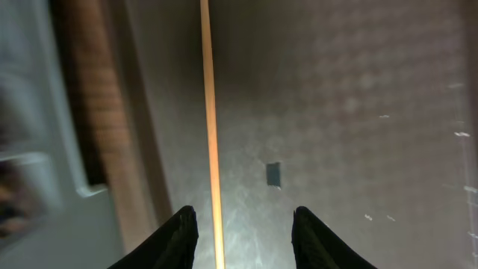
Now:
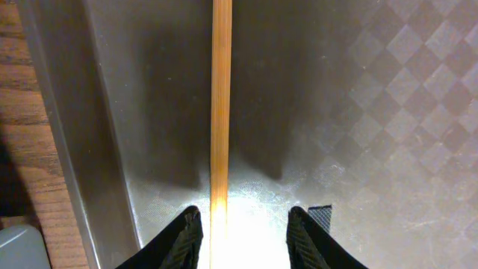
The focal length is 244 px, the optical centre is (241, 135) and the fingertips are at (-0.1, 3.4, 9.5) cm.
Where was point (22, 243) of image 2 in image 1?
[98, 199]
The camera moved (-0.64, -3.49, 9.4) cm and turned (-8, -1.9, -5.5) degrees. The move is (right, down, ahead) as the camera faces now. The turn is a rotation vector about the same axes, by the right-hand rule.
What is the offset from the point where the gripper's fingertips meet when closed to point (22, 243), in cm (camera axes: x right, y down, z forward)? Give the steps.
Match in image 1: (98, 199)
Lens distortion: small
Corrected for the turn = (98, 199) rotated by (8, 1.9, 5.5) degrees = (108, 150)
Parallax in y = 150 − 243 = -93 px
Pixels from centre = 150 − 135 = 15 px
Depth = (focal length × move down − pixels from centre × move ahead) ÷ parallax = (244 × (-3.49) − 15 × 9.4) ÷ (-93) = (-851.56 − 141) ÷ (-93) = -992.56 ÷ (-93) = 10.7 cm
Right of the camera = (x − centre x) × depth ÷ focal length = (22 − 241) × 10.7 ÷ 244 = -9.6 cm
Down from the camera = (y − centre y) × depth ÷ focal length = (243 − 135) × 10.7 ÷ 244 = 4.7 cm
From the fingertips = (right, down, depth) − fingertips = (-9.6, 4.7, 10.7) − (-0.1, 3.4, 9.5) = (-9.5, 1.3, 1.2) cm
Between the fingers? no
